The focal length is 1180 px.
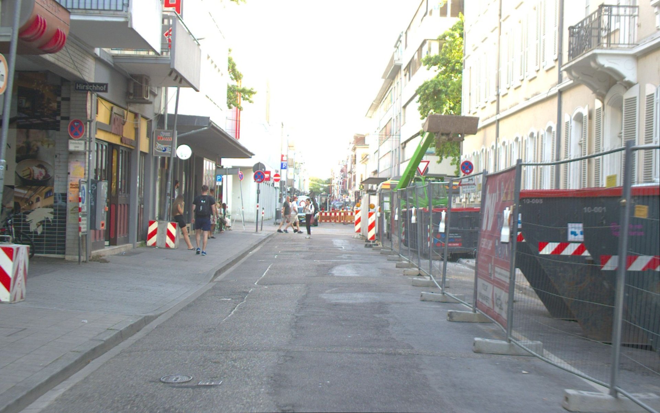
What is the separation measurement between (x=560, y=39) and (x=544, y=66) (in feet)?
9.44

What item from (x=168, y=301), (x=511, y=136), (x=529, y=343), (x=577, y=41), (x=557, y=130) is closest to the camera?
(x=529, y=343)

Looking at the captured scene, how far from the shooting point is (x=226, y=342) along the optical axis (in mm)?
12834

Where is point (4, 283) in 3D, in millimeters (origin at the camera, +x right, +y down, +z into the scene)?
(-4210, 1052, 15321)

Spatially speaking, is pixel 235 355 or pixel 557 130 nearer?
pixel 235 355

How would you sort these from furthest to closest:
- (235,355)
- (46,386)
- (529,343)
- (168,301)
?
(168,301) > (529,343) > (235,355) > (46,386)

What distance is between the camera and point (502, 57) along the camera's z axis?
1853 inches

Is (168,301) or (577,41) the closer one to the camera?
(168,301)

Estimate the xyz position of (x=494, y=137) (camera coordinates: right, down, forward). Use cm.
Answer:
(698, -269, 4922)

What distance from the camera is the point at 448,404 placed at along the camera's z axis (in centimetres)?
905

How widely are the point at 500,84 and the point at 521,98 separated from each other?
5.80 metres

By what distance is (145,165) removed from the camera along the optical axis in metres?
31.5

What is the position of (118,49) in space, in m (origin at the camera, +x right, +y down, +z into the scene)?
(-4.28, -3.11, 24.12)

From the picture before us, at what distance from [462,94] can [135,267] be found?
39.9m

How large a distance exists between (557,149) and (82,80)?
16.3 m

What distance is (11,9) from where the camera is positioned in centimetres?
1773

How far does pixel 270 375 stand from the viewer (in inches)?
412

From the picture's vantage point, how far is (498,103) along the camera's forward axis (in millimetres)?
48085

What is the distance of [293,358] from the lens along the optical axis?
457 inches

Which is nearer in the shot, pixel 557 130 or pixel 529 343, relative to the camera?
pixel 529 343

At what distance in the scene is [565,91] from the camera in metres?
33.8

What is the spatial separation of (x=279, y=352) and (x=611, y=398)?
3682 mm

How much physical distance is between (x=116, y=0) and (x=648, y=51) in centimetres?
1127
